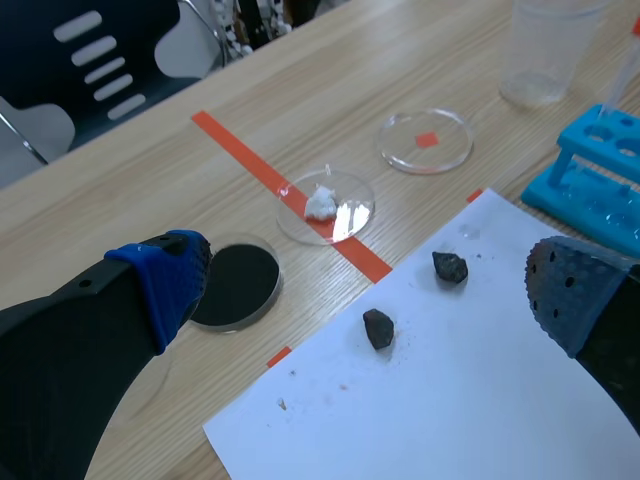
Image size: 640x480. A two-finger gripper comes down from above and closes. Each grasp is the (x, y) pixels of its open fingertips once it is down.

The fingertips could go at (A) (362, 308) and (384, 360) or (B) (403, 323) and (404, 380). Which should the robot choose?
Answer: A

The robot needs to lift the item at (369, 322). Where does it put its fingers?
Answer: [[352, 338], [407, 323]]

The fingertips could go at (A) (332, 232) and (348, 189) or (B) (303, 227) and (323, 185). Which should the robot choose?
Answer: B

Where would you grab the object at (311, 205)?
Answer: [[293, 214], [348, 203]]

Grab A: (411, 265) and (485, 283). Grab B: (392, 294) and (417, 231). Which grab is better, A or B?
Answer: A

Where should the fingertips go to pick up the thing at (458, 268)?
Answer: [[448, 296], [449, 251]]

